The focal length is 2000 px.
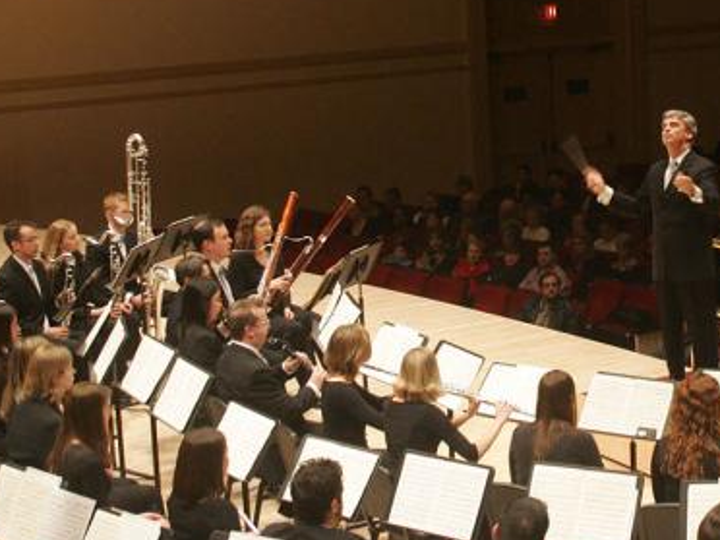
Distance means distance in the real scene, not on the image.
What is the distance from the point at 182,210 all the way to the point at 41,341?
12201mm

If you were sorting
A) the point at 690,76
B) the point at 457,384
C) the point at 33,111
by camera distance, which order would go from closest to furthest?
1. the point at 457,384
2. the point at 33,111
3. the point at 690,76

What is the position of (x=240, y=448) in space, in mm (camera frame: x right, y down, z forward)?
(-479, 724, 8382)

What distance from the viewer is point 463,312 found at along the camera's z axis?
13895 millimetres

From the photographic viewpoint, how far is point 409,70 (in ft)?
71.3

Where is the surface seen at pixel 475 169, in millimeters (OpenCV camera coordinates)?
(1282, -1122, 22393)

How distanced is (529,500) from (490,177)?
16150 mm

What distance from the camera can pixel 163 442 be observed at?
11.5 m

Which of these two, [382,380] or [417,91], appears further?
[417,91]

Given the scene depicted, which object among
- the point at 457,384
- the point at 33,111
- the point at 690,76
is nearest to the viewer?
the point at 457,384

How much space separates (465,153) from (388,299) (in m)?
8.04

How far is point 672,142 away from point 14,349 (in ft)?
11.2

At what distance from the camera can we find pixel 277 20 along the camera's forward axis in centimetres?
2082

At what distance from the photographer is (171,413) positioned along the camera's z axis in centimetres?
868

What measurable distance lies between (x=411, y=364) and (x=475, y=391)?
26.8 inches

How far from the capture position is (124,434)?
38.3 feet

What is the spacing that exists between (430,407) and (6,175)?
1203 cm

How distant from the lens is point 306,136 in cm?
2132

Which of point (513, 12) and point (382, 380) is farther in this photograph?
point (513, 12)

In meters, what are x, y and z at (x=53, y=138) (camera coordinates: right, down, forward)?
(-2.98, -1.30, 19.98)

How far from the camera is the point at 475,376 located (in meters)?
9.38

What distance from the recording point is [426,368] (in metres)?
8.52
